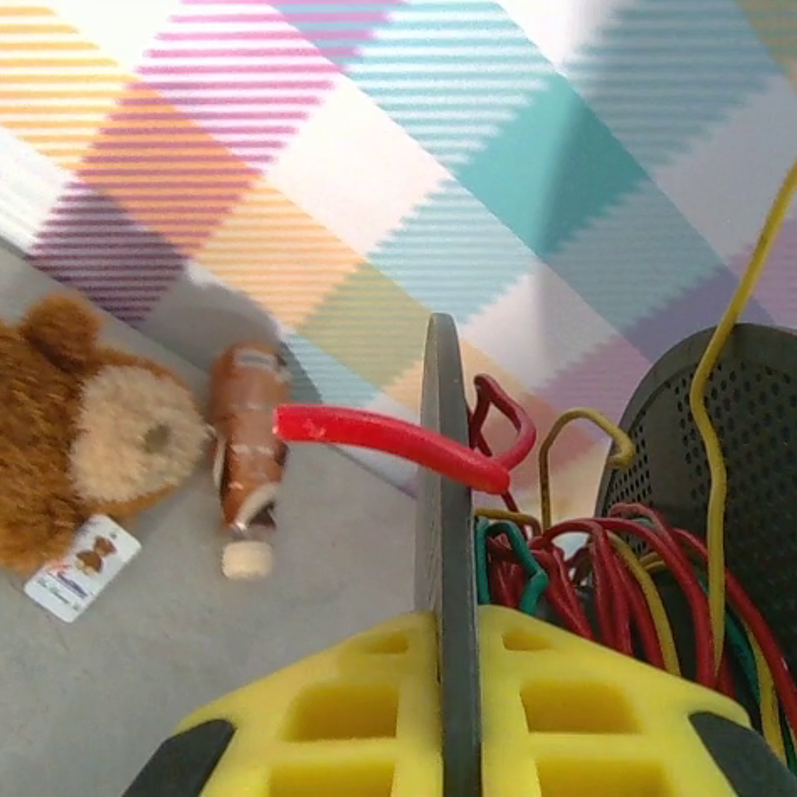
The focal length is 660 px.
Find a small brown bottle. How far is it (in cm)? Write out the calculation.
Pixel: (244, 461)
Edges: (244, 579), (250, 344)
Span in the image = √((250 - 244)² + (579 - 344)²) = 235 px
Real span ≈ 16.7 cm
Depth = focal length · real span / span in the image = 660 · 16.7 / 235 = 46.9 cm
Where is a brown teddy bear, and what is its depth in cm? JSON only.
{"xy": [22, 429], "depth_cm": 31.8}
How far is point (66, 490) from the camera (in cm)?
34.7
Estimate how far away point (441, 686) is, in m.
0.06
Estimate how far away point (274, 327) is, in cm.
50.4
